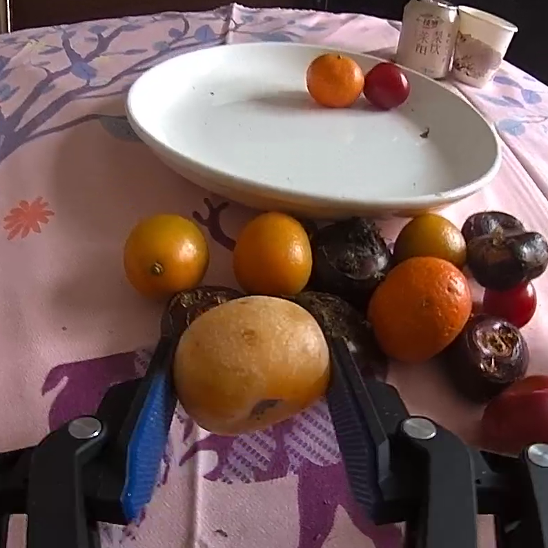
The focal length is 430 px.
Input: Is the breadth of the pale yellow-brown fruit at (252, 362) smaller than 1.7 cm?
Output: No.
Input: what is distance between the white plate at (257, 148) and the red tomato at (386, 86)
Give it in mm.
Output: Straight line: 129 mm.
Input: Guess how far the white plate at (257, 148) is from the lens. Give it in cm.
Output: I'd say 27.0 cm.
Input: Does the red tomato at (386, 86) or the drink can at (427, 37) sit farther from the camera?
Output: The farther one is the drink can.
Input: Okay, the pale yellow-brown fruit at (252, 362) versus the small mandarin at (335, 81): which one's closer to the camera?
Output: That's the pale yellow-brown fruit.
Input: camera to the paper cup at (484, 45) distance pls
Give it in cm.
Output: It's roughly 38.2 cm from the lens.
